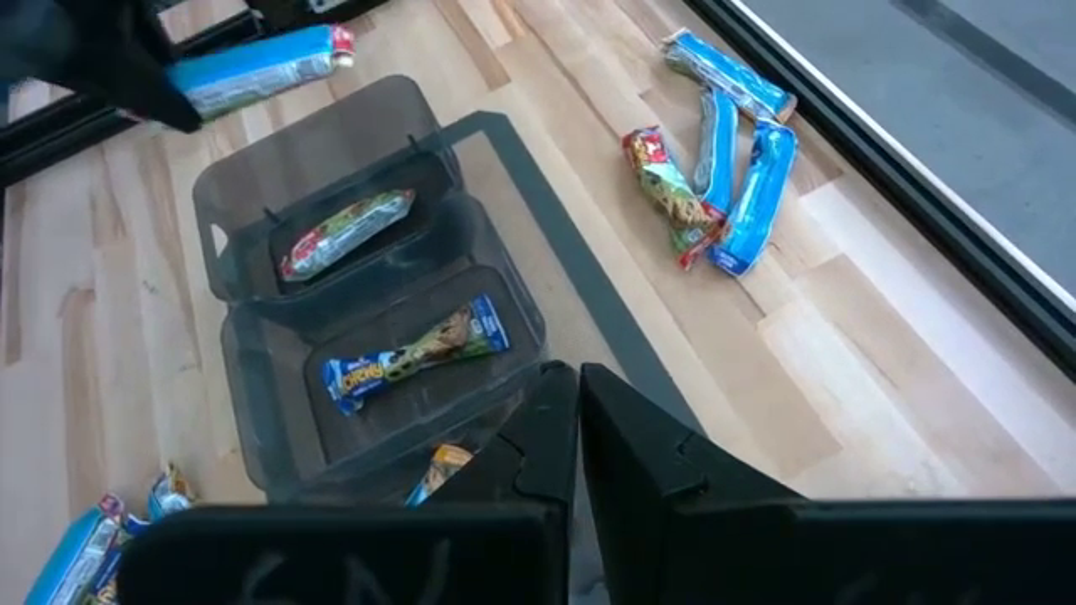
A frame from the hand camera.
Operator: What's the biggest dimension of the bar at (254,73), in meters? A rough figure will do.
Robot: Somewhere around 0.09 m.
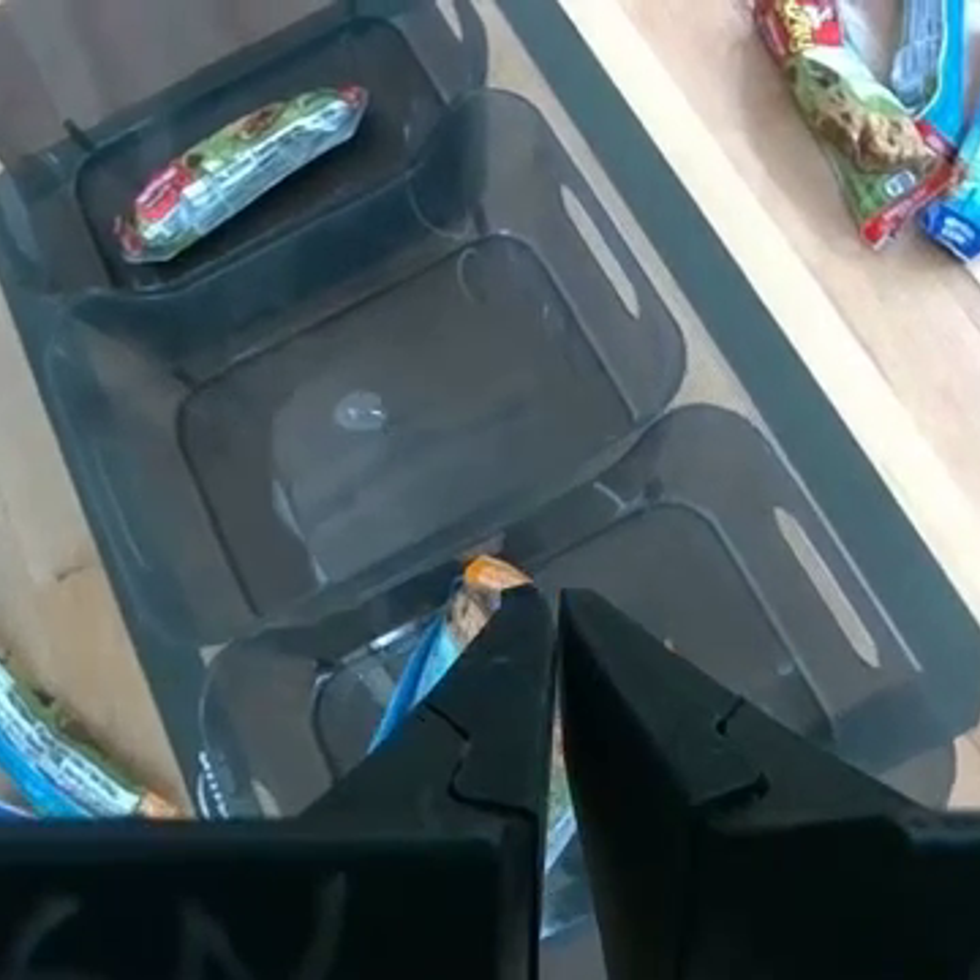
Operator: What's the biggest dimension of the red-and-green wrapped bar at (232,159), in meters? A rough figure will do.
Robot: Somewhere around 0.12 m.
